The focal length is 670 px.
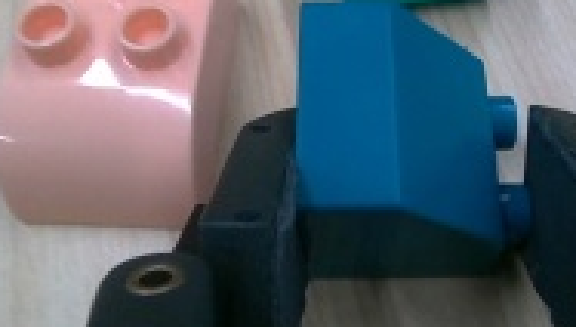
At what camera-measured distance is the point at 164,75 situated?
0.345ft

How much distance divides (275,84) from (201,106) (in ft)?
0.071

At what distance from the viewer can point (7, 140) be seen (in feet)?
0.352

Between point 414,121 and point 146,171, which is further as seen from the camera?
point 146,171

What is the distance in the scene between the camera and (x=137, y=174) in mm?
107

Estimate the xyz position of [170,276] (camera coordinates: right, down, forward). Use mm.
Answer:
(-11, 11, 70)

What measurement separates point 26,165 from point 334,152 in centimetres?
5.4

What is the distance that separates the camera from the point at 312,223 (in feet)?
0.263

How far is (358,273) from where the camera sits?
0.353ft

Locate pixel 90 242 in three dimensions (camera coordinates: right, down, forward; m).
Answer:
(-0.032, 0.013, 0.117)

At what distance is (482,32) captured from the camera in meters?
0.127

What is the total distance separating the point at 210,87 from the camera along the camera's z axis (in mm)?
114

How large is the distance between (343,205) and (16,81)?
5.9 cm

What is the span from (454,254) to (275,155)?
1.15 inches

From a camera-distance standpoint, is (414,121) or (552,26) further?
(552,26)

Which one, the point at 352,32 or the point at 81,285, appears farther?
the point at 81,285

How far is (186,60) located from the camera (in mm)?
106
